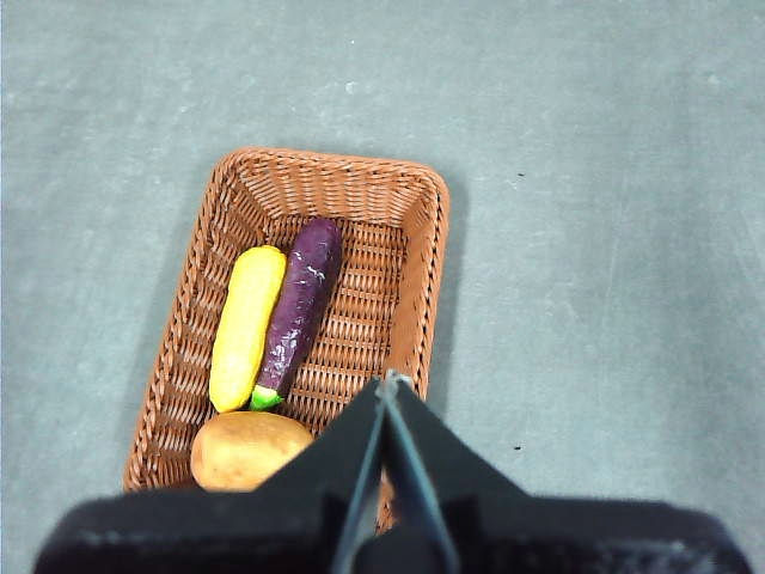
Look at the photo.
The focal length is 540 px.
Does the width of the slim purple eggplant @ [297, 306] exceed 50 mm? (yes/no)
no

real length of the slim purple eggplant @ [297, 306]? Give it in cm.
roughly 14.3 cm

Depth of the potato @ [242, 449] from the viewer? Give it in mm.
roughly 359 mm

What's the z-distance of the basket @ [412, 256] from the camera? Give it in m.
roughly 0.442 m

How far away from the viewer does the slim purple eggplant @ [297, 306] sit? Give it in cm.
roughly 41.2 cm

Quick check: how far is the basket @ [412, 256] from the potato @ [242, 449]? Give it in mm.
roughly 195 mm

